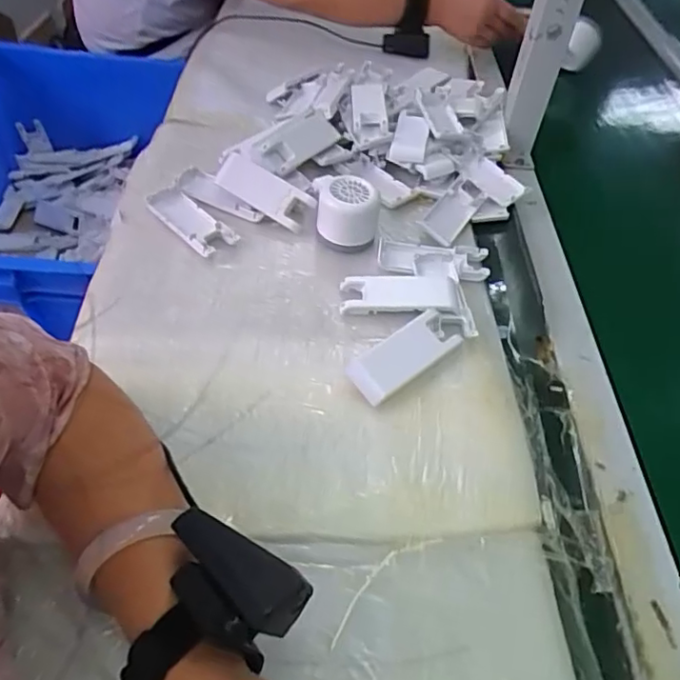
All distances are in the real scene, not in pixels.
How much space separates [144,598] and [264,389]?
179mm

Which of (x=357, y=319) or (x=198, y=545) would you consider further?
(x=357, y=319)

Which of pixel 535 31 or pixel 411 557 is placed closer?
pixel 411 557

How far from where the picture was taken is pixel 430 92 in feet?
2.33

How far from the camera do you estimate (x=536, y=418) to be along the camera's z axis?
0.46m

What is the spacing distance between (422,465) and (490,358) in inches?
4.87

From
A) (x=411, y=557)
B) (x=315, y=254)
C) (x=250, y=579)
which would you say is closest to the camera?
(x=250, y=579)

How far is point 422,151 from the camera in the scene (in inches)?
25.03

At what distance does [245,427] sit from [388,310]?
0.541 feet

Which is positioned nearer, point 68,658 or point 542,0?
point 68,658

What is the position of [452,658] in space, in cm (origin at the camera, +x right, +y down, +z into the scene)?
(6.5, 18.5, 33.9)

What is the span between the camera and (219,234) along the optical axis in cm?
55.7

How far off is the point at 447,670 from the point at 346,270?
1.113ft

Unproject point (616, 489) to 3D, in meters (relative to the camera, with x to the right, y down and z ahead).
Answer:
(0.201, 0.108, 0.424)

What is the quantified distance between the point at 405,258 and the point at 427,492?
0.24m

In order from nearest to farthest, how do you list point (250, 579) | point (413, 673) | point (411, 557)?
1. point (250, 579)
2. point (413, 673)
3. point (411, 557)

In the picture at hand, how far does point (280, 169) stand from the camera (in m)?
0.62

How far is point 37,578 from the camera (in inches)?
13.40

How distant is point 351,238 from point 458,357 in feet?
0.53

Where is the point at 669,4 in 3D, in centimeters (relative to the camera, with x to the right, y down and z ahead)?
(108.3, -110.5, 192.5)

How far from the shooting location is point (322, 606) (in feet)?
1.16

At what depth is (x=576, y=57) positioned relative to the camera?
882 mm

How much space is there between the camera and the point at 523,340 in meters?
0.51
